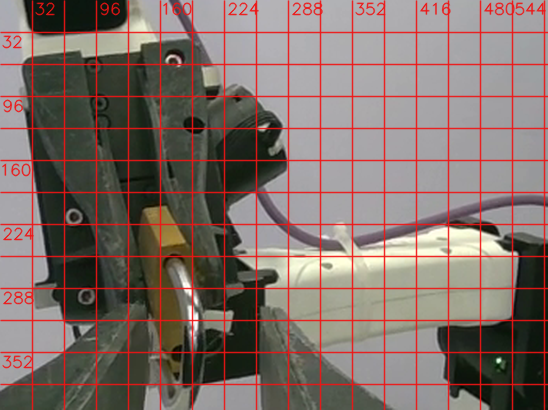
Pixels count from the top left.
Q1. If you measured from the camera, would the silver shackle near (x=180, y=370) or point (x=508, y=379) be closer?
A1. The silver shackle near (x=180, y=370)

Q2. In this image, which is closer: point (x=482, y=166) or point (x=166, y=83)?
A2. Point (x=166, y=83)

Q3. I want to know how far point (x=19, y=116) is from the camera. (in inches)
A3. 33.8 in

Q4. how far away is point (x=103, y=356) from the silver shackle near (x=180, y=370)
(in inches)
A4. 2.9 in

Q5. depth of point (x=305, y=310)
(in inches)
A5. 15.2 in

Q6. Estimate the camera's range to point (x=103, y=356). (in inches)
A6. 4.1 in

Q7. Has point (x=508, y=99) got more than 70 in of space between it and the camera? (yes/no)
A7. No

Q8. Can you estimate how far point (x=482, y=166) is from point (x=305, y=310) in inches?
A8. 21.1 in

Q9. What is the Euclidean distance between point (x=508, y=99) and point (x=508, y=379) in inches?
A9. 18.8 in

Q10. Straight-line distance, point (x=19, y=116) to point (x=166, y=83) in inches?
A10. 26.5 in

